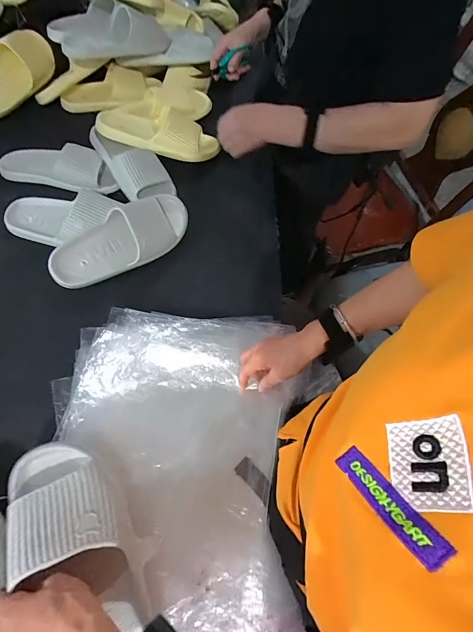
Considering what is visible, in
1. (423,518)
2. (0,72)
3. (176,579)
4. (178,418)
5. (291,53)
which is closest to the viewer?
(423,518)

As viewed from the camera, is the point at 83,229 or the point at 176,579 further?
the point at 83,229

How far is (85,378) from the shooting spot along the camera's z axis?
0.487 m

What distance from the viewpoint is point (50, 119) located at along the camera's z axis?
821mm

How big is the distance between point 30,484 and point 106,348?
18.6cm

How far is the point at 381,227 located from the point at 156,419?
3.430ft

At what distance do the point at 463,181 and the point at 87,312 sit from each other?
195.7 centimetres

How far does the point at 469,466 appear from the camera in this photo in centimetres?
16.1

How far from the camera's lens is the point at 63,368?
21.84 inches

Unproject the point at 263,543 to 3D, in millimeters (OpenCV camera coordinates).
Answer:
(32, 280, 435)

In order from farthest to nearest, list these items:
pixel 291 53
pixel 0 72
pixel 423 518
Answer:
pixel 0 72, pixel 291 53, pixel 423 518

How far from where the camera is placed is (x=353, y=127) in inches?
21.08

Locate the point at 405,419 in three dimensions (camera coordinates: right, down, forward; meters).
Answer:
(0.089, 0.054, 0.184)

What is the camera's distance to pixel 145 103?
84.0 cm

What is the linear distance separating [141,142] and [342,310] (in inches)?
22.33

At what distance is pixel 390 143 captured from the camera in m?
0.569

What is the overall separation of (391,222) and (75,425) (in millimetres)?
1167

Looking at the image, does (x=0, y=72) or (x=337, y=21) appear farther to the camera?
(x=0, y=72)

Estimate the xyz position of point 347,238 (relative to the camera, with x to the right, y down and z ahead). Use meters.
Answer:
(0.354, -0.251, 1.092)

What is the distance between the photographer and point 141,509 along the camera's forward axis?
0.441 metres

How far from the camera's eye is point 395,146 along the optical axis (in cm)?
57.8

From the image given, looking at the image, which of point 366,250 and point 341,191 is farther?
point 366,250

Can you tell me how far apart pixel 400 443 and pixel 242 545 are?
13.26 inches
